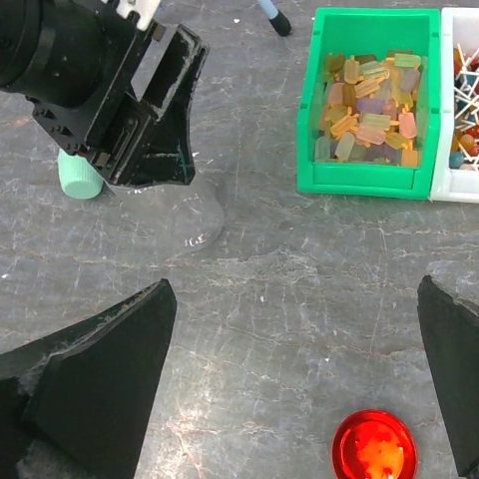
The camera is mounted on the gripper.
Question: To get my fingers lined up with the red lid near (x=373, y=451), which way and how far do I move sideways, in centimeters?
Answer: 5.9 to the right

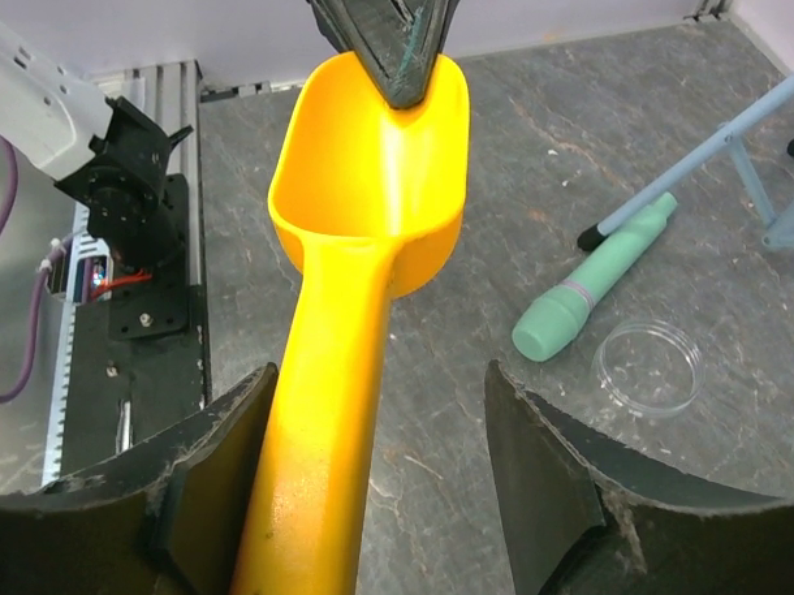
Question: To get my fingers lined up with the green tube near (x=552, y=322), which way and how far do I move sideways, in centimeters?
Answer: 13.2 to the right

